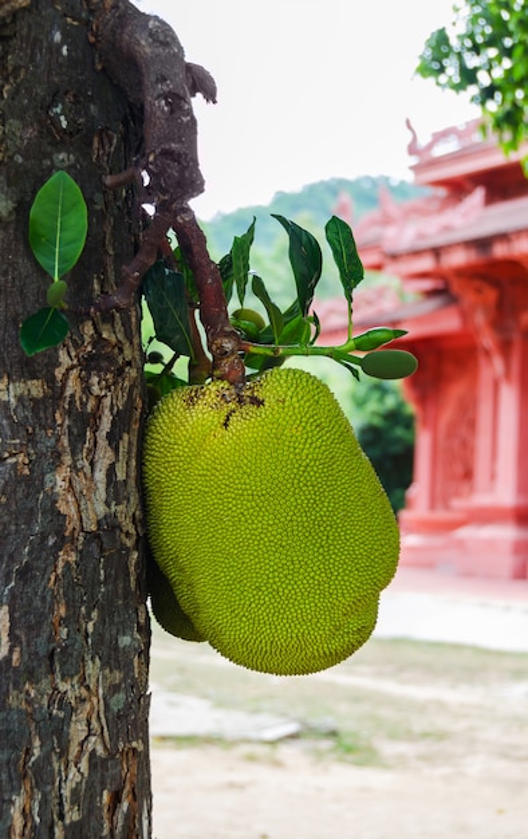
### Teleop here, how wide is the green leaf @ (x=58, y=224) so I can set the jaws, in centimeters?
Around 6.6cm, I'd say.

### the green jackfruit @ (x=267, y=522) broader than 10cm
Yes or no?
yes

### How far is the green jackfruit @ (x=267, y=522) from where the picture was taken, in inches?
Depth: 87.2in.

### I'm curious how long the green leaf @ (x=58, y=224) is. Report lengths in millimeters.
I'd say 123mm.

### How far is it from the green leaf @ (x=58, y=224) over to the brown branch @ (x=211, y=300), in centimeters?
About 25.8cm apart.

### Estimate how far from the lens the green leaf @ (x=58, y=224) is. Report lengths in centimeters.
Roughly 209.9cm.

